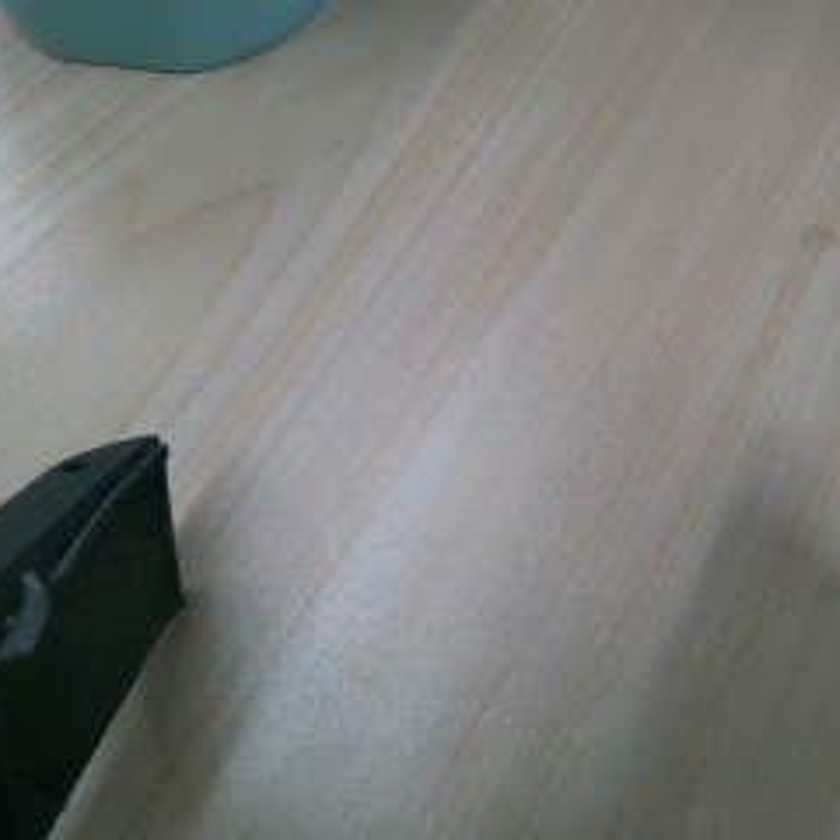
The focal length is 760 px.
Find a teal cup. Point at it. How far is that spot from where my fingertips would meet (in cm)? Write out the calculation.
Where the fingertips would meet: pixel (506, 470), depth ≈ 11.4 cm
Teal cup: pixel (113, 40), depth ≈ 14.2 cm
Forward = object depth − fingertip depth = 14.2 − 11.4 = 2.8 cm
Right of the fingertips ≈ -7.1 cm
Down from the fingertips ≈ -7.9 cm
Distance = √(forward² + right² + down²) = √(2.8² + (-7.1)² + (-7.9)²) = 11.0 cm
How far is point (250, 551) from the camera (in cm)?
10.2
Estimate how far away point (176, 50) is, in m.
0.14
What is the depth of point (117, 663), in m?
0.07
